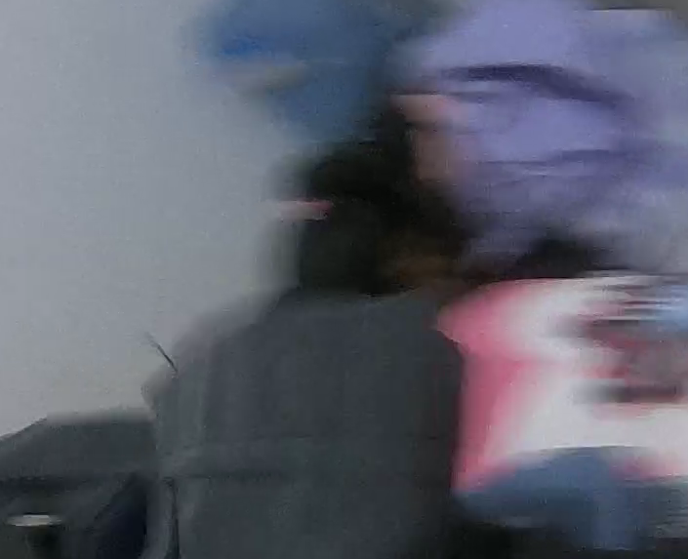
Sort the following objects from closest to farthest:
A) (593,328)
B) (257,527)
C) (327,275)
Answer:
(257,527)
(593,328)
(327,275)

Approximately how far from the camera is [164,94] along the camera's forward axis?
1055 mm

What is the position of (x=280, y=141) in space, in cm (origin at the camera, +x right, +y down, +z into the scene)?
(-10.0, -22.3, 117.0)

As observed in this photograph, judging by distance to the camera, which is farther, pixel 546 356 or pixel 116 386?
pixel 116 386

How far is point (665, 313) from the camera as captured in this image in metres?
0.325

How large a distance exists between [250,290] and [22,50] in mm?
489

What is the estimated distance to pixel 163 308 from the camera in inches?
39.28

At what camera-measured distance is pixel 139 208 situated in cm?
100.2

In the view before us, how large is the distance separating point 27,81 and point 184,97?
0.808 feet

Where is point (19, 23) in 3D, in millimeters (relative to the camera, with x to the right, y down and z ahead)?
(-453, -371, 925)

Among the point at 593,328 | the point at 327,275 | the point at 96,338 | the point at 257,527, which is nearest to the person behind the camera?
the point at 257,527

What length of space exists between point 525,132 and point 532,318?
0.181 metres

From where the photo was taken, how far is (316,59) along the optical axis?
3.425 ft

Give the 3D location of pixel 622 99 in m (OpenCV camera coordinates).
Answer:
(0.211, -0.136, 0.515)

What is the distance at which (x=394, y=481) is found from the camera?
7.4 centimetres

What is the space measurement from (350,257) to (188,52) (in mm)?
680

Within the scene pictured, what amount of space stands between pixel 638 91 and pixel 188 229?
692mm

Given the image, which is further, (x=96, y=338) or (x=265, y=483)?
(x=96, y=338)

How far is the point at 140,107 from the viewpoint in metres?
1.027

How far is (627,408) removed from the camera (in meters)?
0.306

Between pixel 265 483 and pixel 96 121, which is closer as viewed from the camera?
pixel 265 483

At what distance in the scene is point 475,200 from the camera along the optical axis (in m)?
0.557

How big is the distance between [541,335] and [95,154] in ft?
2.507
